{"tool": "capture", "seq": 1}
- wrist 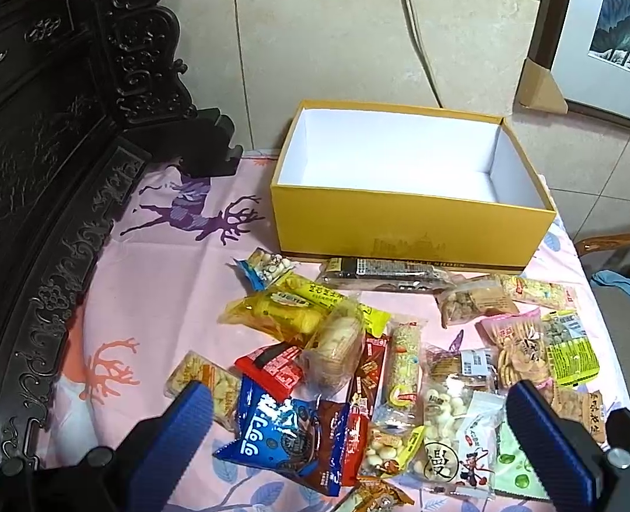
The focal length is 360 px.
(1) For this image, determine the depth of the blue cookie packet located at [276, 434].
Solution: Approx. 30.2cm
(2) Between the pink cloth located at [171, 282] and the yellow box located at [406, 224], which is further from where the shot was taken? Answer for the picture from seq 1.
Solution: The pink cloth
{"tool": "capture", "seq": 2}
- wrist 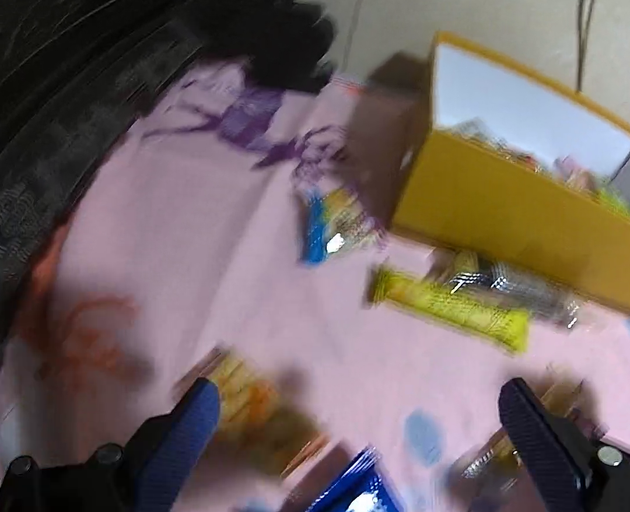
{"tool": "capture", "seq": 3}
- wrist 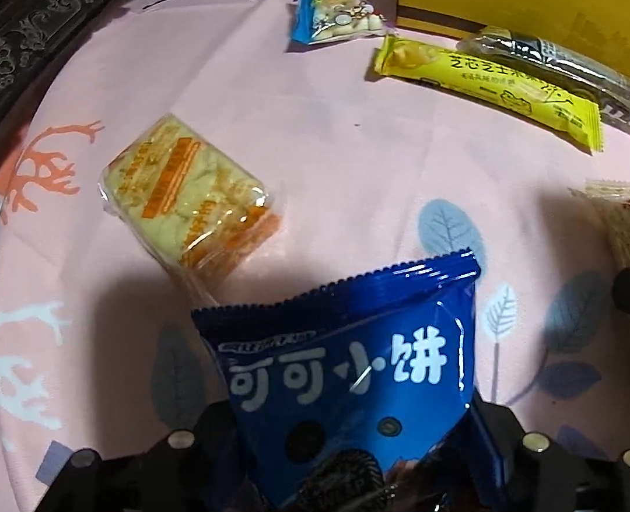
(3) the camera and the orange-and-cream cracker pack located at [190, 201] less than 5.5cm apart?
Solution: No
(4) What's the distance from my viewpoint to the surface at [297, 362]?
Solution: Approx. 9.2cm
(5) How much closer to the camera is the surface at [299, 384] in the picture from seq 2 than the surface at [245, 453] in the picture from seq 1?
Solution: 4.8cm
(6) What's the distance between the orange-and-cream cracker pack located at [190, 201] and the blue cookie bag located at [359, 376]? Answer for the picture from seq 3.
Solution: Approx. 9.0cm
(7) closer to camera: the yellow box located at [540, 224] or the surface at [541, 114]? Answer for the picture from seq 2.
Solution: The yellow box located at [540, 224]
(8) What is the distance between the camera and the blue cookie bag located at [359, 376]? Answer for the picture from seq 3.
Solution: Approx. 8.9cm
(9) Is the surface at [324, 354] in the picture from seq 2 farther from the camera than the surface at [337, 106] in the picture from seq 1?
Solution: No
